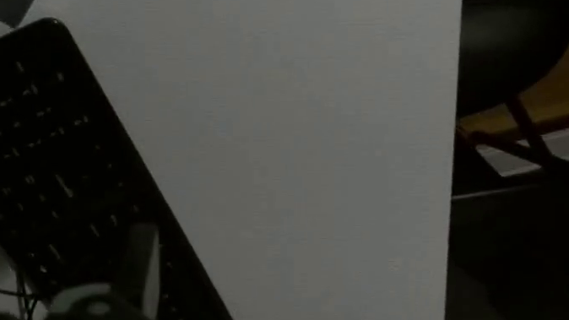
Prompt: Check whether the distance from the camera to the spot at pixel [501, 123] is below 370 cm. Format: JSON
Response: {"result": true}

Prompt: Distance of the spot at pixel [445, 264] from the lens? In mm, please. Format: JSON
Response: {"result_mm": 656}

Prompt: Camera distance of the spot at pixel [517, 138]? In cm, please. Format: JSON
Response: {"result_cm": 143.2}

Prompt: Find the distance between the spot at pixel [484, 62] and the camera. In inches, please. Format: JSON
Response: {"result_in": 33.5}

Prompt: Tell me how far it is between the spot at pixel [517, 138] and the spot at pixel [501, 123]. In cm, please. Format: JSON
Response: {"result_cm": 5.5}

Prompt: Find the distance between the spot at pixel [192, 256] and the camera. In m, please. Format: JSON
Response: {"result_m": 0.548}

